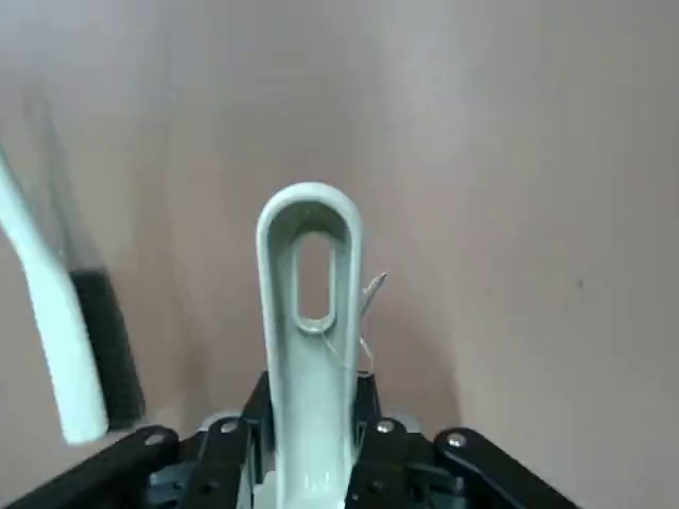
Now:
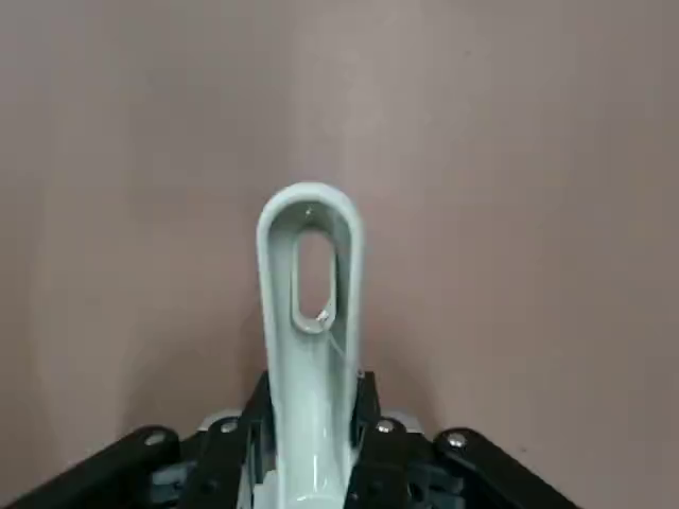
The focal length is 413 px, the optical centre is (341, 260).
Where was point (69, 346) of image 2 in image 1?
[184, 232]
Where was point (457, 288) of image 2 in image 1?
[477, 152]
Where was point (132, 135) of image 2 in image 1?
[210, 75]
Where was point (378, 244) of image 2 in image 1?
[402, 124]
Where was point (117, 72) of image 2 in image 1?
[196, 33]
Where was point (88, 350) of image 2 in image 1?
[196, 234]
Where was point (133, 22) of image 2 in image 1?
out of view
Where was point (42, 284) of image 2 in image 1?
[163, 191]
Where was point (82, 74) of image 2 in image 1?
[174, 41]
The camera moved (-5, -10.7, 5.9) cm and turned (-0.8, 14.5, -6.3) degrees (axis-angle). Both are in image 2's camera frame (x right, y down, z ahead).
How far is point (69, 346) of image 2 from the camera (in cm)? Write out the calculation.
Match in image 1: (184, 232)
Lens distortion: small
With the camera's turn undone = (184, 232) rotated by (0.8, -14.5, 6.3) degrees = (54, 196)
Shift in y = 196 − 346 = -150 px
Pixels from centre = 196 − 260 = -64 px
Depth = (focal length × move down − pixels from centre × move ahead) ÷ shift = (413 × (-10.7) − (-64) × 5.9) ÷ (-150) = (-4419.1 − (-377.6)) ÷ (-150) = -4041.5 ÷ (-150) = 26.9 cm
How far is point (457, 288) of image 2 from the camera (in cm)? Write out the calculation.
Match in image 1: (477, 152)
Lens distortion: small
With the camera's turn undone = (477, 152) rotated by (0.8, -14.5, 6.3) degrees = (379, 161)
Shift in y = 161 − 288 = -127 px
Pixels from centre = 161 − 260 = -99 px
Depth = (focal length × move down − pixels from centre × move ahead) ÷ shift = (413 × (-10.7) − (-99) × 5.9) ÷ (-127) = (-4419.1 − (-584.1)) ÷ (-127) = -3835 ÷ (-127) = 30.2 cm
